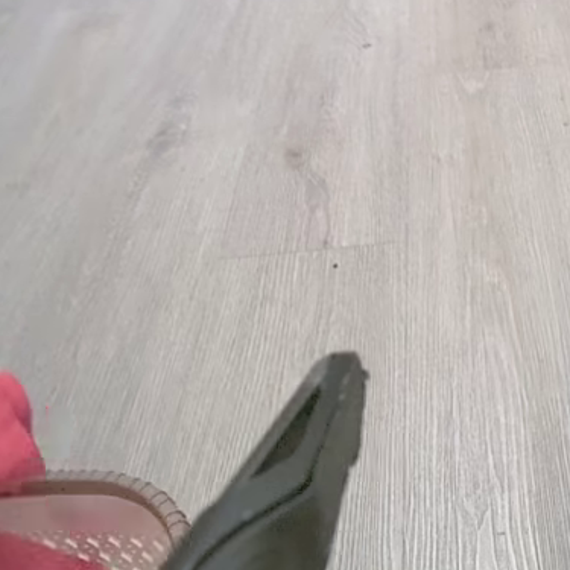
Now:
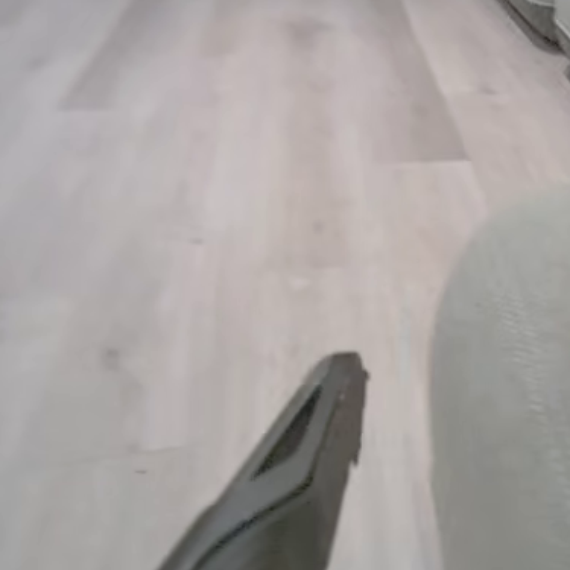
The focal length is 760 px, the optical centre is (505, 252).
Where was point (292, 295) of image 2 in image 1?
[467, 95]
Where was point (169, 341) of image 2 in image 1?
[348, 139]
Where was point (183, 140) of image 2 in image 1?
out of view
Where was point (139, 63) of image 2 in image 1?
out of view
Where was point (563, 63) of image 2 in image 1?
out of view
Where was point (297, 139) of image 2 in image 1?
out of view
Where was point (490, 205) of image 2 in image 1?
out of view
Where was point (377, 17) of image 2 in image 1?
out of view
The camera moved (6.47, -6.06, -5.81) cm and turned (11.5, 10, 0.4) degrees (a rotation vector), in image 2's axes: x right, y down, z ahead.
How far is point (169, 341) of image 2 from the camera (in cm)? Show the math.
In image 1: (348, 139)
Lens distortion: small
Without the rotation = (348, 139) rotated by (-11.5, -10, -0.4) degrees = (205, 293)
Shift in y = 293 − 341 = -48 px
Pixels from centre = 293 − 252 = 41 px
Depth = (focal length × move down − pixels from centre × move ahead) / shift = (760 × (-6.06) − 41 × (-5.81)) / (-48) = (-4605.6 − (-238.21)) / (-48) = -4367.39 / (-48) = 91.0 cm
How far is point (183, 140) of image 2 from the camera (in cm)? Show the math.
In image 1: out of view, so can't triangulate
Depth by eye ≈ 138.5 cm
